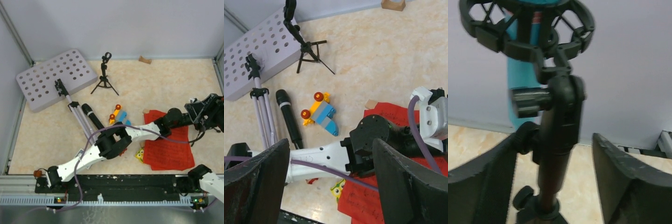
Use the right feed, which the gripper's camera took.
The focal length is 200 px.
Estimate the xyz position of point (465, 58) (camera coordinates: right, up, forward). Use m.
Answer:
(-0.163, 0.093, 0.343)

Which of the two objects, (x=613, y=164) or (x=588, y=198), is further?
(x=588, y=198)

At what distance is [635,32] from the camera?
0.30 meters

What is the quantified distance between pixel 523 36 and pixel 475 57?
253 millimetres

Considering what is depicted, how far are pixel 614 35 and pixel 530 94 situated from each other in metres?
0.25

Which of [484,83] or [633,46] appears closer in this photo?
[633,46]

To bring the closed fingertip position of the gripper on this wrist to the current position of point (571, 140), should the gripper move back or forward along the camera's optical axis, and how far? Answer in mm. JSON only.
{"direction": "back", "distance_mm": 30}

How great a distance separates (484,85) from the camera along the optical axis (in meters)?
0.37

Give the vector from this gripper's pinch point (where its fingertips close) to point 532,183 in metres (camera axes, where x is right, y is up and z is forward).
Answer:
(-0.034, -0.079, 0.127)

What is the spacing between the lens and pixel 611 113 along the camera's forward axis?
38.8 centimetres

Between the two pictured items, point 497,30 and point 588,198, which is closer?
point 497,30

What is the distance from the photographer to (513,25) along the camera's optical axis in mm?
124

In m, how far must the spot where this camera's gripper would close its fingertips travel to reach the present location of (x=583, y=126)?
0.27

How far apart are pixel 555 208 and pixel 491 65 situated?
272 mm

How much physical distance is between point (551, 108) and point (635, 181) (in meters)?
0.06

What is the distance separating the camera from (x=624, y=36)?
1.007 feet

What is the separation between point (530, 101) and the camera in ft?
0.34

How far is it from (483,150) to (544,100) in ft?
0.80

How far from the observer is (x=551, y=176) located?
5.21 inches

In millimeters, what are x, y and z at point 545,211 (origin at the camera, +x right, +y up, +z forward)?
(-11, -76, 153)

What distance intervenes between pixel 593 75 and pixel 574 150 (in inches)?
5.19

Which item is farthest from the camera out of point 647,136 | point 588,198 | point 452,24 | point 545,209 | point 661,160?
point 647,136

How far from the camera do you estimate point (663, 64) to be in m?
0.33

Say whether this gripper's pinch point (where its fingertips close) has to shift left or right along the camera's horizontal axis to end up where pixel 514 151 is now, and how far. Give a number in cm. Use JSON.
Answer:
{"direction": "left", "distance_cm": 2.6}

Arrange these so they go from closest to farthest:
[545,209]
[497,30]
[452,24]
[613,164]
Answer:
[613,164], [497,30], [545,209], [452,24]

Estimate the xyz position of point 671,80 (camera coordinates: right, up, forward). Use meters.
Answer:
(0.189, 0.053, 0.344)

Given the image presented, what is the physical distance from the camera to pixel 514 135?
137 mm
